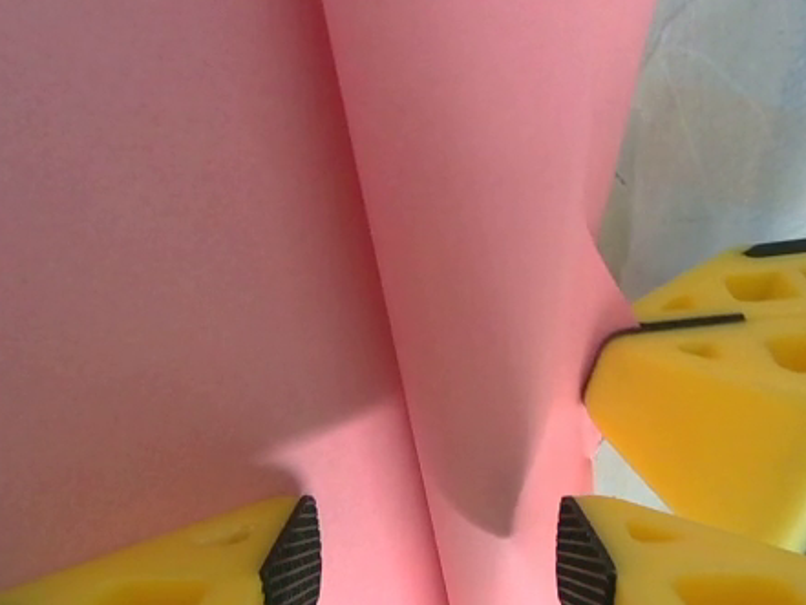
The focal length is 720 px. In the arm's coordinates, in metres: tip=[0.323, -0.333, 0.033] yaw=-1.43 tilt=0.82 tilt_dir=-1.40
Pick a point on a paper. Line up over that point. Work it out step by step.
Paper: pixel (459, 185)
Going straight down, the gripper lands at: (369, 485)
Offset right in the picture: about 0.005 m
Offset up in the picture: about 0.046 m
Picture right, in the arm's axes = (cos(yaw), sin(yaw)) = (cos(-1.43), sin(-1.43)) = (0.140, -0.990)
Picture up, in the arm's axes = (-sin(yaw), cos(yaw)) = (0.990, 0.140)
Move = offset right * picture right + offset up * picture up = 0.005 * (0.140, -0.990) + 0.046 * (0.990, 0.140) = (0.046, 0.001) m
New position = tip + move = (0.323, -0.333) + (0.046, 0.001) = (0.369, -0.332) m
Distance to move = sqrt(0.046^2 + 0.001^2) = 0.046 m
Already lined up (within 0.02 m)? 0.046 >= 0.02, so no
